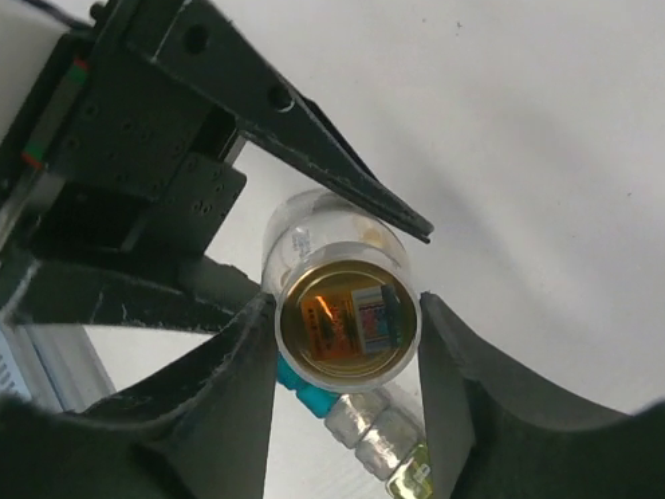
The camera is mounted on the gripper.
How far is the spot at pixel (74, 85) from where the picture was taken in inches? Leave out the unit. 5.3
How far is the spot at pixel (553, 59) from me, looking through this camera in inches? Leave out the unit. 13.6
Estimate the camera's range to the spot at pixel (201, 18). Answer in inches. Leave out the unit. 5.2
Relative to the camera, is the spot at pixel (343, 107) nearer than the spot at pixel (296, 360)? no
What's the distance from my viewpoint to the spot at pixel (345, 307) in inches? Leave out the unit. 5.5
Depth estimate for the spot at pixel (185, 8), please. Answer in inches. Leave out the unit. 5.0
